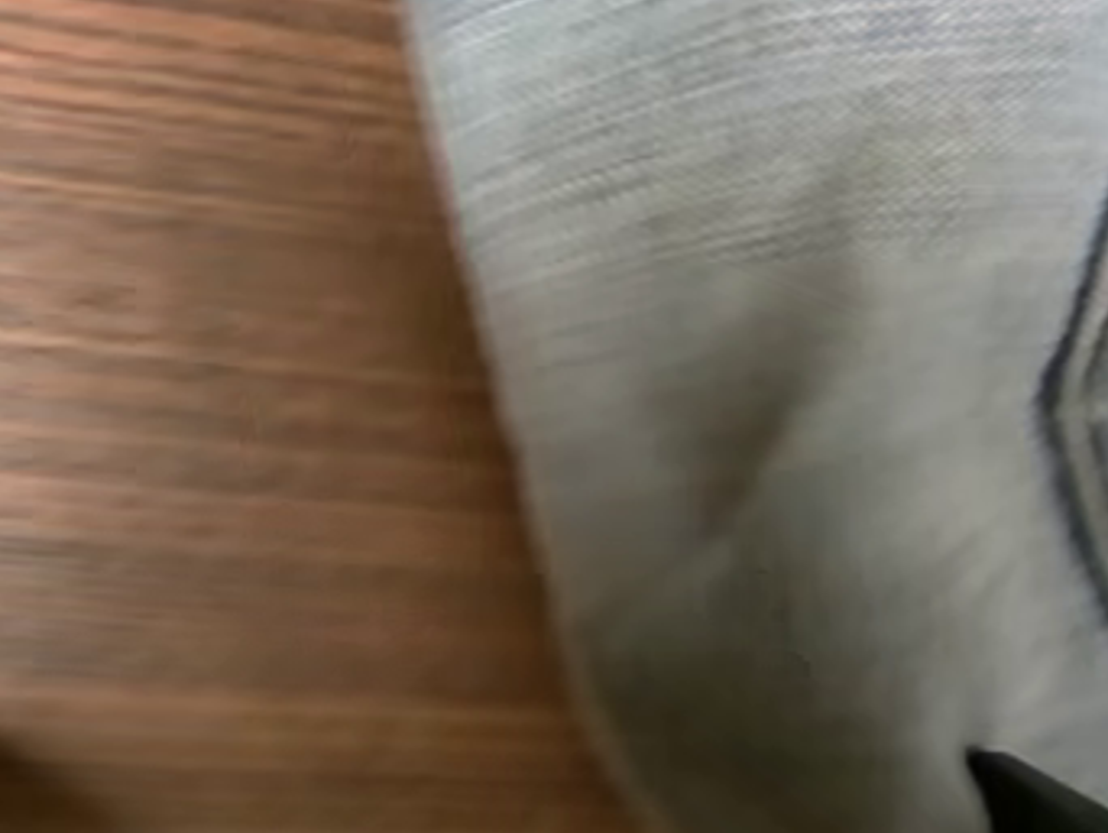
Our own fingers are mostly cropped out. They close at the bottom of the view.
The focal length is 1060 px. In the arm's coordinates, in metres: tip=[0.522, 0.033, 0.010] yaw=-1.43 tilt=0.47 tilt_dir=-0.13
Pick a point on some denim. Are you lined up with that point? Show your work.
Denim: pixel (960, 144)
Spot straight below the gripper: (418, 749)
Gap right in the picture ~ 0.060 m
Gap up in the picture ~ 0.066 m
Picture right, in the arm's axes = (cos(yaw), sin(yaw)) = (cos(-1.43), sin(-1.43)) = (0.140, -0.990)
Picture up, in the arm's axes = (-sin(yaw), cos(yaw)) = (0.990, 0.140)
Move = gap right * picture right + gap up * picture up = 0.060 * (0.140, -0.990) + 0.066 * (0.990, 0.140) = (0.074, -0.050) m
New position = tip + move = (0.522, 0.033) + (0.074, -0.050) = (0.596, -0.017) m
Distance to move = sqrt(0.074**2 + (-0.050)**2) = 0.089 m
Lined up (within 0.02 m)? 0.089 >= 0.02, so no
